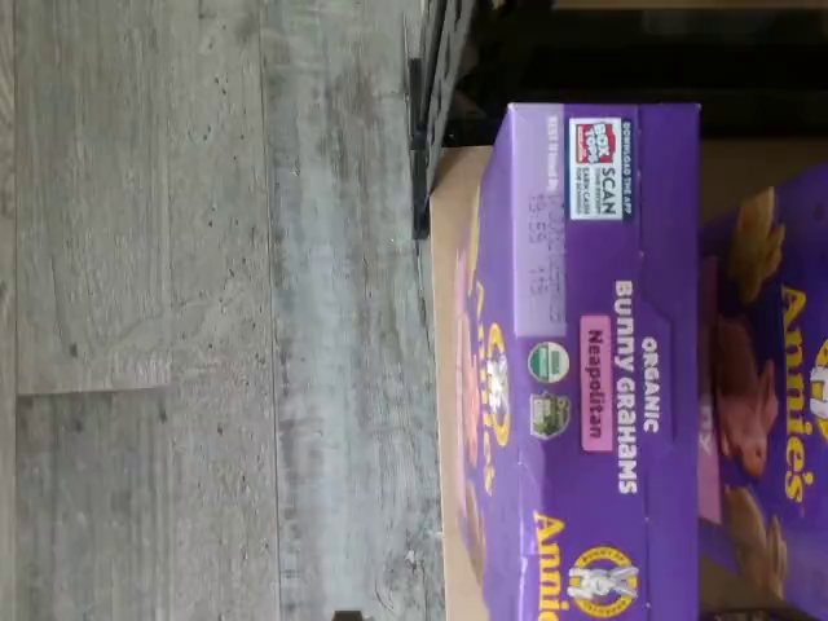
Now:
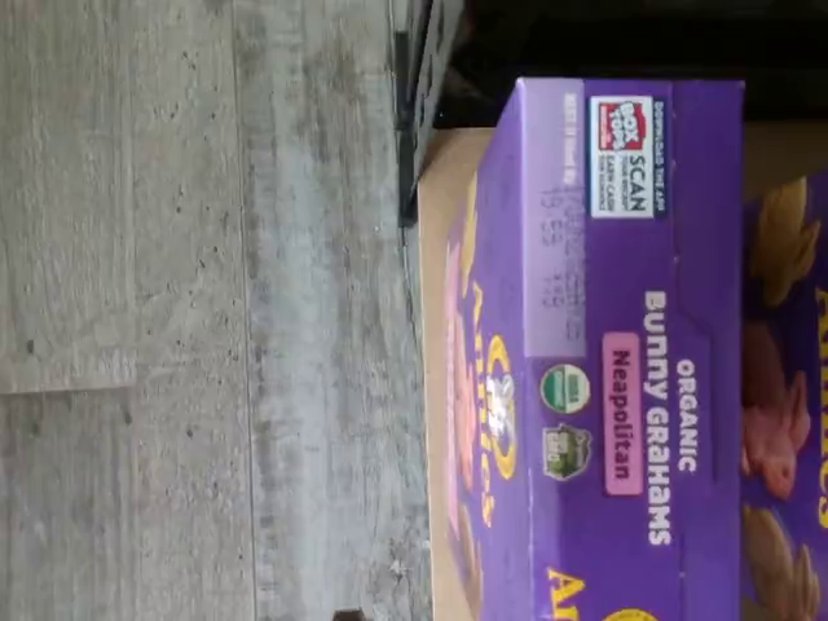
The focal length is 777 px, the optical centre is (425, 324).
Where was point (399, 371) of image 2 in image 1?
[413, 373]
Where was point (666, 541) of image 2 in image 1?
[633, 490]
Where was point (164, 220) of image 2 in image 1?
[197, 233]
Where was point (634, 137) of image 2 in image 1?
[606, 152]
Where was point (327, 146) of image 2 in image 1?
[347, 165]
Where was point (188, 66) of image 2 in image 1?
[219, 91]
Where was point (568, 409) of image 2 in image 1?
[551, 379]
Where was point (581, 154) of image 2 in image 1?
[562, 166]
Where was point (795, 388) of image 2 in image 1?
[765, 376]
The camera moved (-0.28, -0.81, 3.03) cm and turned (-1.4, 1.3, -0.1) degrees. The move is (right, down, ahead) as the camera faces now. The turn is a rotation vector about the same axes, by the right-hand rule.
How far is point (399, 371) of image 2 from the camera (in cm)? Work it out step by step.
Same point in image 1: (413, 373)
Lens distortion: small
With the camera's turn undone = (413, 373) rotated by (1.4, -1.3, 0.1) degrees = (395, 354)
Disparity in y = 354 - 371 = -17 px
Pixels from centre = 354 - 324 = 30 px
Depth = (focal length * move down - pixels from centre * move ahead) / disparity = (777 * (-0.81) - 30 * 3.03) / (-17) = (-629.37 - 90.9) / (-17) = -720.27 / (-17) = 42.4 cm
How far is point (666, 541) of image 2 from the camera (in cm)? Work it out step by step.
Same point in image 1: (633, 490)
Lens distortion: small
With the camera's turn undone = (633, 490) rotated by (1.4, -1.3, 0.1) degrees = (613, 470)
Disparity in y = 470 - 541 = -71 px
Pixels from centre = 470 - 324 = 146 px
Depth = (focal length * move down - pixels from centre * move ahead) / disparity = (777 * (-0.81) - 146 * 3.03) / (-71) = (-629.37 - 442.38) / (-71) = -1071.75 / (-71) = 15.1 cm
